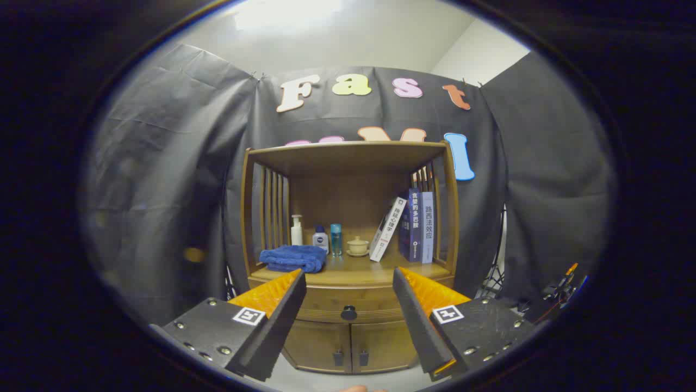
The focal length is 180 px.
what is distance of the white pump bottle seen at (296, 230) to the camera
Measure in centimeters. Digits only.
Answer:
66.2
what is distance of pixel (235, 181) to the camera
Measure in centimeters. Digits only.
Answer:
77.6
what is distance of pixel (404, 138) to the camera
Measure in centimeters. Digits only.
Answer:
82.5
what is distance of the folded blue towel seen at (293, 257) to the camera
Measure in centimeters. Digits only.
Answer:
45.5
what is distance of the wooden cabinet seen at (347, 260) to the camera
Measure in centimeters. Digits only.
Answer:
58.7
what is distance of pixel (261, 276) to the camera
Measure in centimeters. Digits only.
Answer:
40.9
